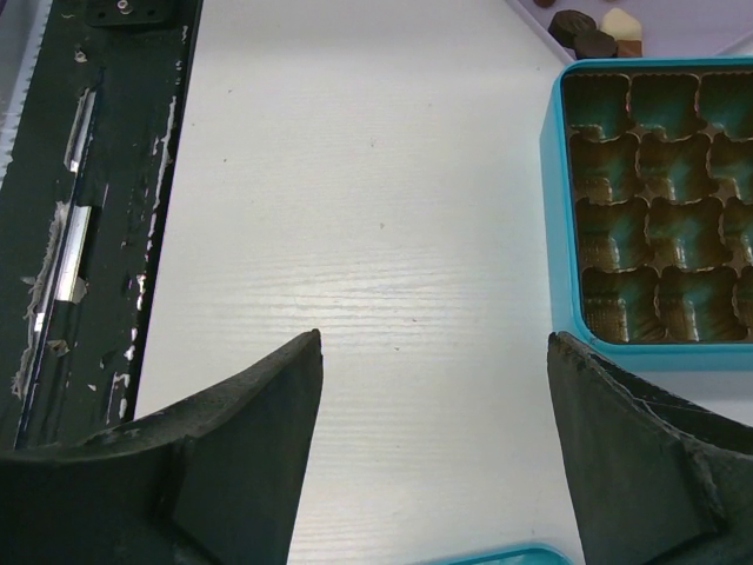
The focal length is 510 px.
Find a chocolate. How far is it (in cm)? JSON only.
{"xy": [595, 46], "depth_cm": 35.9}
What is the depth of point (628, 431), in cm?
8.5
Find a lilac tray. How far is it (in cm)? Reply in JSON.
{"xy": [692, 28], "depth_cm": 38.6}
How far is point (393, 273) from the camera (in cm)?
33.2
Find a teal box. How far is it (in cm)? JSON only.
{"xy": [737, 264], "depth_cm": 27.9}
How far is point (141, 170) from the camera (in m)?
0.362
